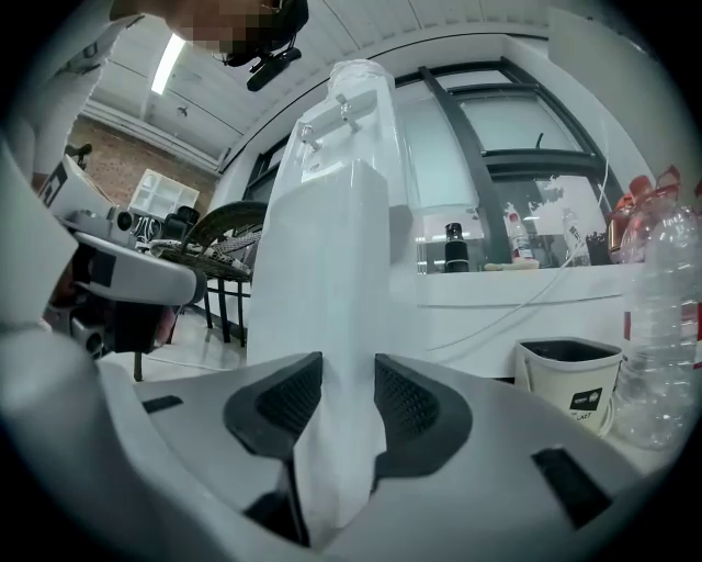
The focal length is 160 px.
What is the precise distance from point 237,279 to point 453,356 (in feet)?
2.74

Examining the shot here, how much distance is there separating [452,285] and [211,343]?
4.021 feet

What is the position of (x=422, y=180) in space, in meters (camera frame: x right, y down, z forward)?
(0.428, -0.558, 0.862)

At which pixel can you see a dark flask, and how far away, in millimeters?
(455,247), 572 millimeters

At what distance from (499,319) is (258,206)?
775 millimetres

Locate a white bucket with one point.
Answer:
(570, 385)

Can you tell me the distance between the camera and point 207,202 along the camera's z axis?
2329 mm

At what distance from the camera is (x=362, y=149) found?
0.26m

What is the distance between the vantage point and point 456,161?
768mm

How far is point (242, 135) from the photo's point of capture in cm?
198.8

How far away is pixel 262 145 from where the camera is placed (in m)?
2.02

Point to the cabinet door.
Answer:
[349, 440]

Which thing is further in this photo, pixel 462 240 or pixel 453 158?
pixel 453 158

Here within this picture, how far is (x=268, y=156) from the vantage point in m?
2.22

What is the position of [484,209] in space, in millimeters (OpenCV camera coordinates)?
(621, -304, 618)

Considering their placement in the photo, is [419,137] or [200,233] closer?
[200,233]

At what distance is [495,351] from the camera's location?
30.6 cm

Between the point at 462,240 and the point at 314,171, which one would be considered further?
the point at 462,240

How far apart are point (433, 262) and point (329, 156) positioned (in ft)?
2.29

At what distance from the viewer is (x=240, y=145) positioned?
2018 mm
